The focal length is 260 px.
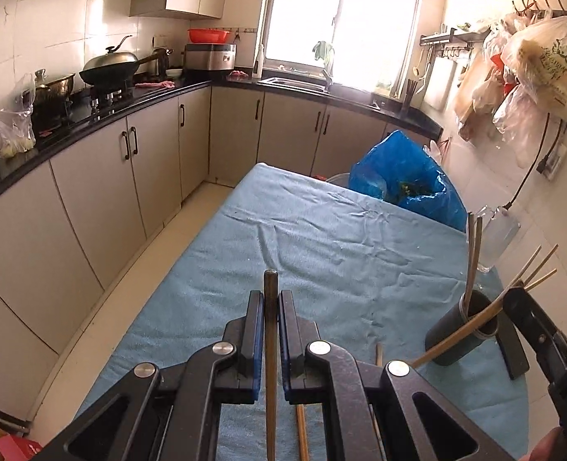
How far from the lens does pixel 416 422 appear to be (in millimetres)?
44

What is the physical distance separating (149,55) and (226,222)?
5.553ft

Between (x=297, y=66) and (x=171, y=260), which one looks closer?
(x=171, y=260)

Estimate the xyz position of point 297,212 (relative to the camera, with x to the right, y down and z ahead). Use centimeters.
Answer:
(2.9, -3.6, 51.5)

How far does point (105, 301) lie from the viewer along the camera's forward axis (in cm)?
96.2

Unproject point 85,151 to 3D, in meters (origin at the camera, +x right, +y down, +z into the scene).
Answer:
(-0.681, -0.277, 0.652)

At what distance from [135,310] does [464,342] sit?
1193 mm

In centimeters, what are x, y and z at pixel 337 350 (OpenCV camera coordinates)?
(1.8, 4.0, 7.7)

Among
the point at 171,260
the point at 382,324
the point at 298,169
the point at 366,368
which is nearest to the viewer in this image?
the point at 366,368

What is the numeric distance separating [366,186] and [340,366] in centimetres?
78.9

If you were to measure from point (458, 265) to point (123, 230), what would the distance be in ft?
4.158

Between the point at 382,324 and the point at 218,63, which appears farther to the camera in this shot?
the point at 218,63

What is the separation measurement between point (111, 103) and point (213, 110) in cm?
77.4

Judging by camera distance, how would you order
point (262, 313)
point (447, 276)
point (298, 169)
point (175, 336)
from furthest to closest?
point (298, 169), point (447, 276), point (175, 336), point (262, 313)

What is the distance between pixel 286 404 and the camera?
23.9 centimetres

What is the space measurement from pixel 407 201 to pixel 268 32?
184.2 centimetres

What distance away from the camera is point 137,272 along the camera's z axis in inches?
44.89

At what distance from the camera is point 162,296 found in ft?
1.019

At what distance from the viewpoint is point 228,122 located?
152.1cm

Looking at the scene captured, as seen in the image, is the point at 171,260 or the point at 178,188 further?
the point at 178,188

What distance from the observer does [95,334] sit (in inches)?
32.52

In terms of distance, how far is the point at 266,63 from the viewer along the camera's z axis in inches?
69.71

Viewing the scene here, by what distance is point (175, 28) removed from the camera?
4.465ft
